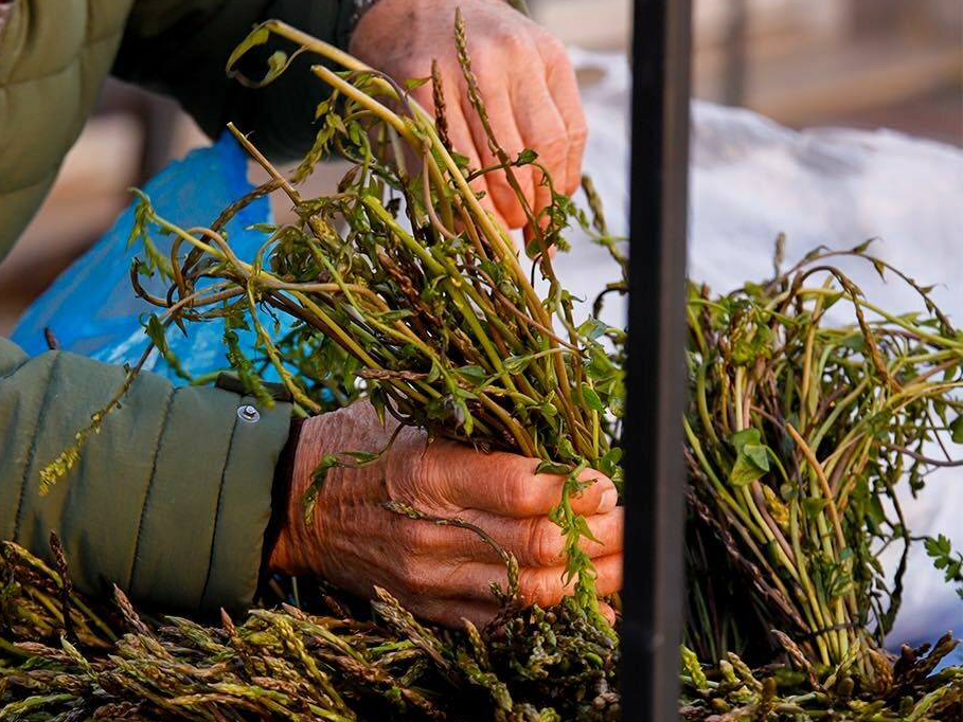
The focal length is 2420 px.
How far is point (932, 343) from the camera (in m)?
0.95
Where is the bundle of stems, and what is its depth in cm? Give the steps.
Location: (399, 288)
Opposite edges: (138, 193), (619, 449)
Apparent size = √((619 − 138)² + (449 − 193)²) = 545 px
Actual size ≈ 19.4 cm
Distance from the camera = focal length × actual size ÷ apparent size = 2420 × 19.4 ÷ 545 = 86.1 cm
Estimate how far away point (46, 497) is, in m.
0.95
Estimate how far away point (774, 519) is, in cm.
92.0
